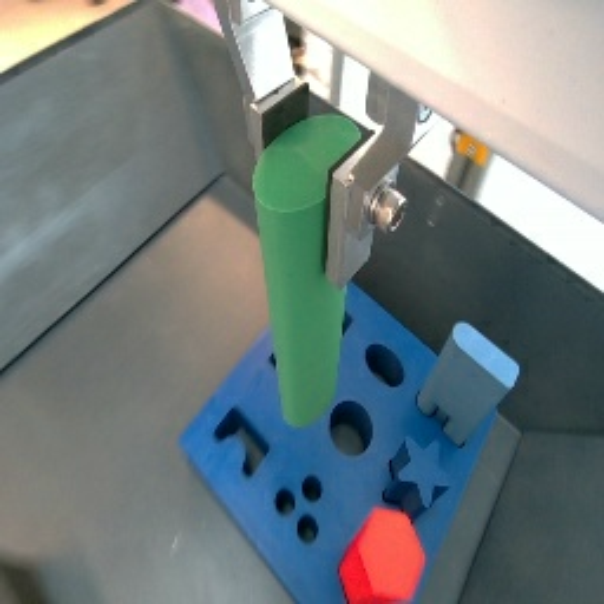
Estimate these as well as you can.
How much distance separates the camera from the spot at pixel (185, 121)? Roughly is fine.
551 millimeters, roughly.
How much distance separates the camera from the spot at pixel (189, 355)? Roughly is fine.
452 millimeters, roughly.
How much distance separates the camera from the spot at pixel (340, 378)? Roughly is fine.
389 millimeters, roughly.
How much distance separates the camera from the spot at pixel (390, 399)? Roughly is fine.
380 millimeters, roughly.
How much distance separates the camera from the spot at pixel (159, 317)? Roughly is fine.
474 millimeters, roughly.
